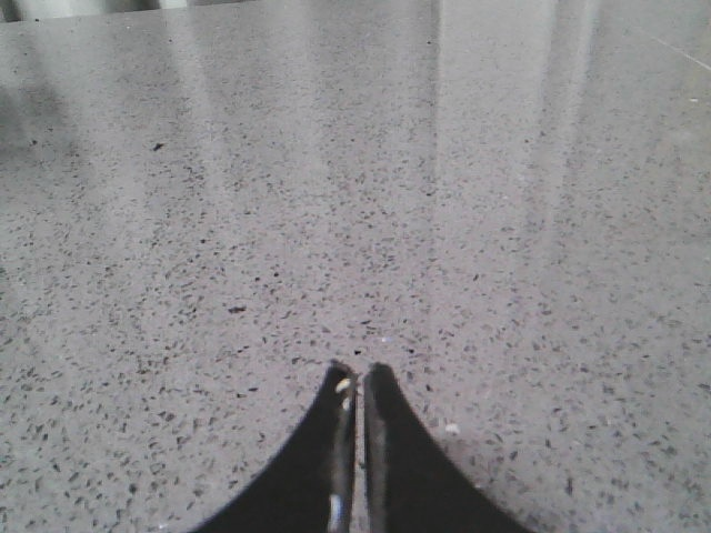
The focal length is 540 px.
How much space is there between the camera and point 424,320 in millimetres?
190

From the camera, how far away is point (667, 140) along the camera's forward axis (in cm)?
28.9

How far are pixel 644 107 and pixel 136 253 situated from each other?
293 mm

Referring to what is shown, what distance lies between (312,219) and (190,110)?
162mm

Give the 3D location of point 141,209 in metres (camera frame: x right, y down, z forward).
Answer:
(-0.104, -0.022, 0.260)

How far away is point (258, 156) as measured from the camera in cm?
30.0

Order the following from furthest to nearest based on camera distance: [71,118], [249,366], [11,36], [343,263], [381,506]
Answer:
[11,36] > [71,118] > [343,263] > [249,366] > [381,506]

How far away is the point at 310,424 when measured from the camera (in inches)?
3.45

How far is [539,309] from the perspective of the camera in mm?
192

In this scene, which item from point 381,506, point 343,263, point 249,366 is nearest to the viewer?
point 381,506

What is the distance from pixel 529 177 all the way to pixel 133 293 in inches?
7.32

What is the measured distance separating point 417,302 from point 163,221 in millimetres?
127

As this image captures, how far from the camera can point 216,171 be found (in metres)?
0.288

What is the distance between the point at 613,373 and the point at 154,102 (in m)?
0.328

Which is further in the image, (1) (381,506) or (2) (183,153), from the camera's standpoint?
(2) (183,153)

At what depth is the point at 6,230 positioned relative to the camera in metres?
0.249

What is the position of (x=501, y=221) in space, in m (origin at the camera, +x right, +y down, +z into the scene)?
(0.062, -0.014, 0.237)

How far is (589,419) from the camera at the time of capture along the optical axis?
15.5 cm

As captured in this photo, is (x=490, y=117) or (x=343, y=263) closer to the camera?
(x=343, y=263)

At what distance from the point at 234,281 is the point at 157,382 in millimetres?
51

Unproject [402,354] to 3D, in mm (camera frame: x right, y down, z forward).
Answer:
(14, 33, 178)

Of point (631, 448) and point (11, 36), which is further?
point (11, 36)

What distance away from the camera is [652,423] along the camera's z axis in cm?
15.3
